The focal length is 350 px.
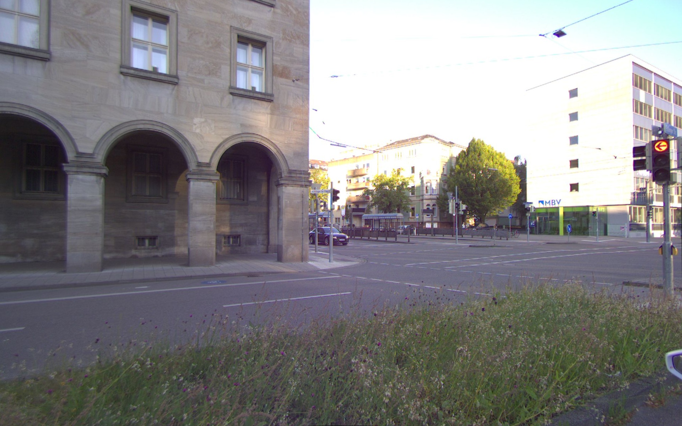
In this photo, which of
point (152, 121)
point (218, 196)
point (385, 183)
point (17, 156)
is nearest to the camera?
point (152, 121)

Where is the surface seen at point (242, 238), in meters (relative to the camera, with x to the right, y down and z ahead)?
(-5.02, 1.08, 17.30)

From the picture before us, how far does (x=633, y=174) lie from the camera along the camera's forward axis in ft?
152

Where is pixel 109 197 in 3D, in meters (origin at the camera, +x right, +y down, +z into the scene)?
(-9.76, -0.73, 14.60)

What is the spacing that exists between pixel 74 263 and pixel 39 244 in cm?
377

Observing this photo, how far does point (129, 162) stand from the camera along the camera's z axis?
15.0m

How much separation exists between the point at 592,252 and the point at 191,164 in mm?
19396

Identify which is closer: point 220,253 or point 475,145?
point 220,253

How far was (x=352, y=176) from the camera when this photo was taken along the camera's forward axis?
252 feet

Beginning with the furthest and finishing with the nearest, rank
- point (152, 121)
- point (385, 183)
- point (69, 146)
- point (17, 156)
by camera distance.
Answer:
point (385, 183) → point (17, 156) → point (152, 121) → point (69, 146)

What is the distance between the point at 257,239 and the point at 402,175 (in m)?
46.4

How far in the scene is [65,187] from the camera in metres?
11.1

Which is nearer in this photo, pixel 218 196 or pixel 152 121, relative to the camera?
pixel 152 121

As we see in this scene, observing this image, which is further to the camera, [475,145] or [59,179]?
[475,145]

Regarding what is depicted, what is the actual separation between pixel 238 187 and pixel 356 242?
12587mm

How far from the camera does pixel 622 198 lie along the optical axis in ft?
149

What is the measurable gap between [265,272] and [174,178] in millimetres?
7130

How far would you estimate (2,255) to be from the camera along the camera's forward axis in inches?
507

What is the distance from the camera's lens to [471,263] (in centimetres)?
1441

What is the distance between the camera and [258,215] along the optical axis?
58.2 feet

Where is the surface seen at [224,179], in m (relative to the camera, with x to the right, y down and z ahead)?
(-5.86, -1.72, 17.21)

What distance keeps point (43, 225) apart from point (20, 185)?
166 centimetres

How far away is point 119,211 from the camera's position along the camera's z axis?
14.7 m
